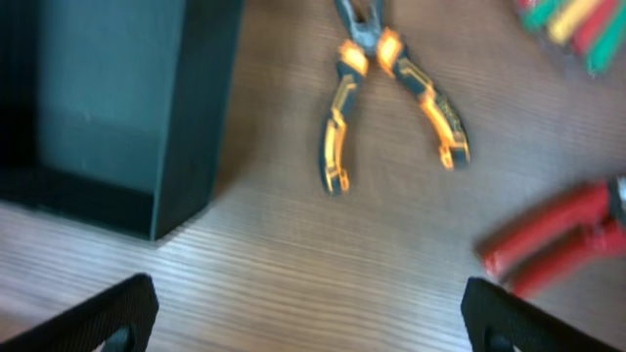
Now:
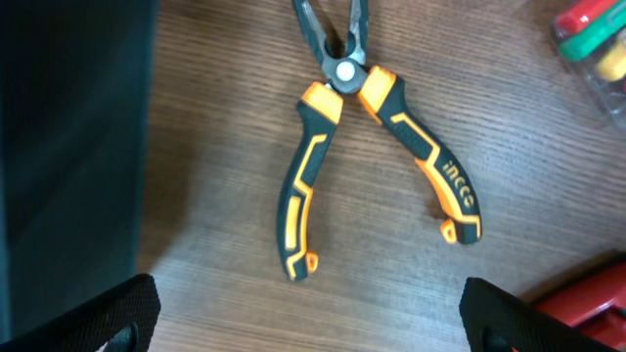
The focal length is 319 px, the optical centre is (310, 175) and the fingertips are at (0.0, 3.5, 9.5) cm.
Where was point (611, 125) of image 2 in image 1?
[566, 80]
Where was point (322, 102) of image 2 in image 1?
[352, 58]
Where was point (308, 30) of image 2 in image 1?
[341, 5]
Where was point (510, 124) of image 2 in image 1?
[490, 81]
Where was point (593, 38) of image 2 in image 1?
[539, 14]
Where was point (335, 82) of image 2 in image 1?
[361, 46]
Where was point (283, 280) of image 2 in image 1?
[322, 202]
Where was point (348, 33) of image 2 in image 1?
[368, 8]
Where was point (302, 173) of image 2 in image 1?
[338, 106]
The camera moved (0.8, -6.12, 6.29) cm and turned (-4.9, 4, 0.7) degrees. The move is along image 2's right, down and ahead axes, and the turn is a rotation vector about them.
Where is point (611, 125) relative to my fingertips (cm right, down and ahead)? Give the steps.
Match in image 1: (566, 80)
Lens distortion: small
With the camera's turn undone = (566, 80) rotated by (4.9, -4, -0.7) degrees = (537, 52)
Disparity in x = 537 - 611 = -74 px
Pixels from centre = 537 - 310 = 227 px
Depth = (focal length × move right - pixels from centre × move ahead) / disparity = (319 × 0.8 - 227 × 6.29) / (-74) = (255.2 - 1427.83) / (-74) = -1172.63 / (-74) = 15.8 cm
Right of the camera ≈ 15.2 cm
Down from the camera ≈ -2.5 cm
From the fingertips = (right, down, depth) - fingertips = (15.2, -2.5, 15.8) - (0.0, 3.5, 9.5) = (15.2, -6.0, 6.3) cm
If I closed now, would that point be between the fingertips? no
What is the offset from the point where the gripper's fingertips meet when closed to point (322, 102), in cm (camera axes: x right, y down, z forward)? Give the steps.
Match in image 1: (352, 58)
Lens distortion: small
With the camera's turn undone = (352, 58) rotated by (4.9, -4, -0.7) degrees = (329, 26)
Disparity in y = 26 - 102 = -76 px
Pixels from centre = 26 - 175 = -149 px
Depth = (focal length × move down - pixels from centre × move ahead) / disparity = (319 × (-6.12) - (-149) × 6.29) / (-76) = (-1952.28 - (-937.21)) / (-76) = -1015.07 / (-76) = 13.4 cm
Right of the camera = (x - centre x) × depth / focal length = (322 - 310) × 13.4 / 319 = 0.5 cm
Down from the camera = (y - centre y) × depth / focal length = (102 - 175) × 13.4 / 319 = -3.1 cm
From the fingertips = (right, down, depth) - fingertips = (0.5, -3.1, 13.4) - (0.0, 3.5, 9.5) = (0.5, -6.6, 3.9) cm
If I closed now, would that point be between the fingertips? no
